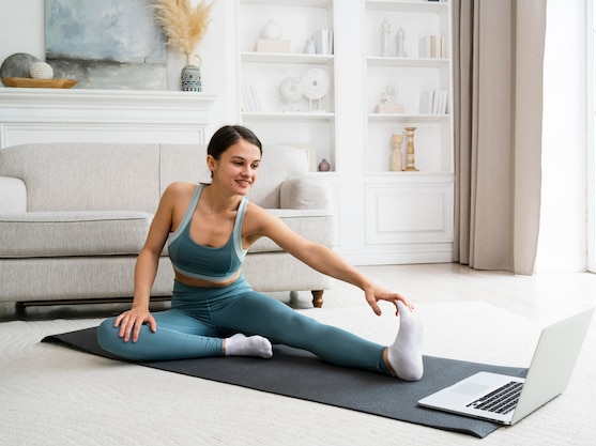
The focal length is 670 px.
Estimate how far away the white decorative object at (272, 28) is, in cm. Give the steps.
Edge pixels: (260, 32), (282, 32)
True span ≈ 15.9 cm
Apparent span = 282 - 260 = 22 px
Distance = focal length · true span / apparent span = 670 · 15.9 / 22 = 484.2 cm
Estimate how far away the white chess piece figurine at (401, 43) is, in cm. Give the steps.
Edge pixels: (399, 27), (401, 57)
True span ≈ 21.9 cm
Apparent span = √((401 - 399)² + (57 - 27)²) = 30 px
Distance = focal length · true span / apparent span = 670 · 21.9 / 30 = 489.1 cm
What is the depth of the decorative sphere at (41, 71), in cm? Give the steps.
Edge pixels: (29, 70), (53, 70)
True span ≈ 15.1 cm
Apparent span = 53 - 29 = 24 px
Distance = focal length · true span / apparent span = 670 · 15.1 / 24 = 421.5 cm
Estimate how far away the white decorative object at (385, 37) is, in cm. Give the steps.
Edge pixels: (385, 18), (385, 56)
True span ≈ 28.6 cm
Apparent span = 56 - 18 = 38 px
Distance = focal length · true span / apparent span = 670 · 28.6 / 38 = 504.3 cm
